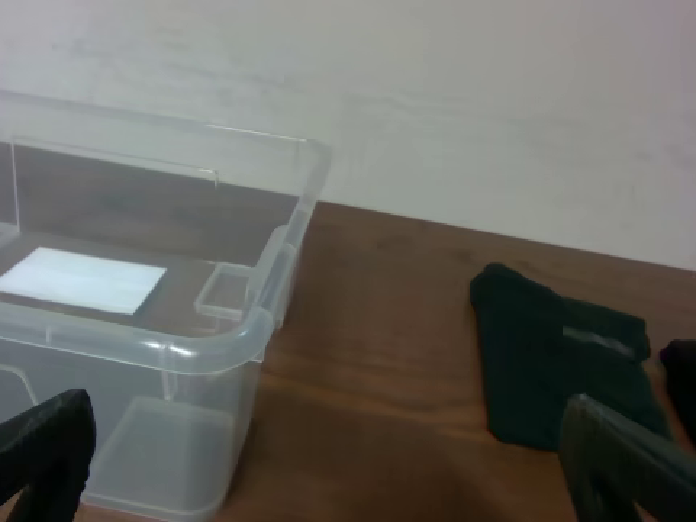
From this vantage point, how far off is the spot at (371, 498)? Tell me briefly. The spot at (371, 498) sits 0.269 m from the camera.
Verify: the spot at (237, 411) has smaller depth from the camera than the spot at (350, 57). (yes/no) yes
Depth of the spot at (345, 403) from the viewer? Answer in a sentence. In camera coordinates, the spot at (345, 403) has a depth of 0.327 m.
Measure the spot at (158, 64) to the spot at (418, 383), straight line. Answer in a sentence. A straight line from the spot at (158, 64) to the spot at (418, 383) would be 0.479 m long.
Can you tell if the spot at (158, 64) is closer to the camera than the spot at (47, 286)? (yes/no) no
